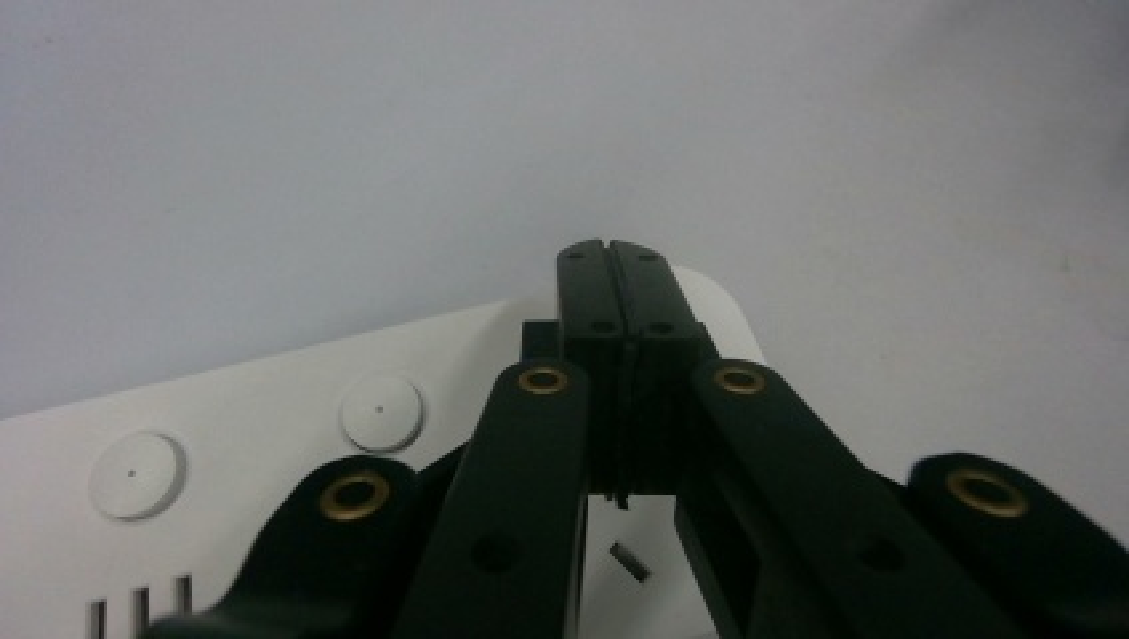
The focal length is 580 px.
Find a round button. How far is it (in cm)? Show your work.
Position in the image: (139, 467)
Edges: (91, 475), (182, 475)
Size in pixels = 182 − 91 = 91 px
Real size ≈ 1.5 cm
Distance = focal length × real size / size in pixels = 580 × 1.5 / 91 = 9.6 cm
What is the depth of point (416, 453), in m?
0.103
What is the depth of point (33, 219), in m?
0.153
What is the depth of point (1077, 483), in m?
0.136
